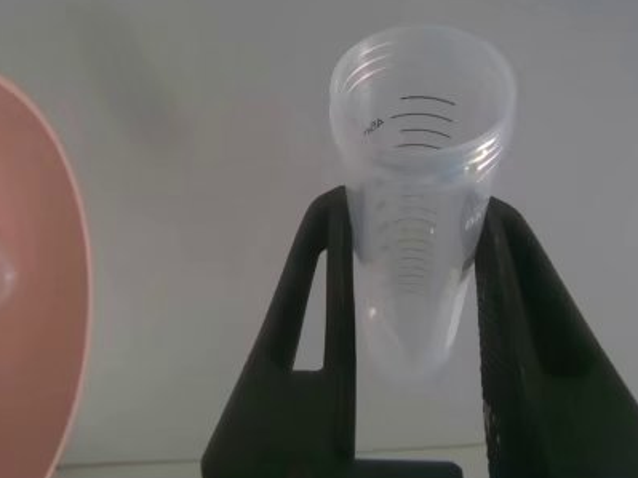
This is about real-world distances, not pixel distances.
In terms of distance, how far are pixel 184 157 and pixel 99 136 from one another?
4.2 cm

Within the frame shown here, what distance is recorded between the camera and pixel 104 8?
248 mm

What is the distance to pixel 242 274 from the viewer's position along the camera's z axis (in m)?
0.30

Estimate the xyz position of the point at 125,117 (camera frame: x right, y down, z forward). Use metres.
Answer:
(-0.095, -0.060, 0.267)

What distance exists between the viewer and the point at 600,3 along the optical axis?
25.4 cm

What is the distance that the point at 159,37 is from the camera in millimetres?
254

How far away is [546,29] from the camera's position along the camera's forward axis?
0.26 m

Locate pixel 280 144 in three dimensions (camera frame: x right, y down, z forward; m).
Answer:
(-0.019, -0.049, 0.275)

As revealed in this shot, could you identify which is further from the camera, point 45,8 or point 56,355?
point 45,8

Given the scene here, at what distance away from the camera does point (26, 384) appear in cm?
20.9

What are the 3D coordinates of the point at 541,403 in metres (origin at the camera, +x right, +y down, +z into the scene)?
(0.032, 0.023, 0.071)

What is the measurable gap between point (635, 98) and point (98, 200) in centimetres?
29.7

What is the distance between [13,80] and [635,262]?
0.36 metres

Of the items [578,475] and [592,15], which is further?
[592,15]

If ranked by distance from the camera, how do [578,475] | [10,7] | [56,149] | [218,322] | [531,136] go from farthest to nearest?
[218,322], [531,136], [10,7], [56,149], [578,475]

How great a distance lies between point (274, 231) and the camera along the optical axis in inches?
11.55

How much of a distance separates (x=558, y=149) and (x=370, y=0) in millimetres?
133

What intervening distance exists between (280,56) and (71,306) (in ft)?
0.48

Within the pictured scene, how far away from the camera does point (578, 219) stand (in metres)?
0.30

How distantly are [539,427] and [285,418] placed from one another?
1.38 inches

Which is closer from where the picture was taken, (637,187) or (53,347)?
(53,347)

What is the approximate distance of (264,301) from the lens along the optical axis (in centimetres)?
30.9

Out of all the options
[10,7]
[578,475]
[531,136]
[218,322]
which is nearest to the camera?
[578,475]
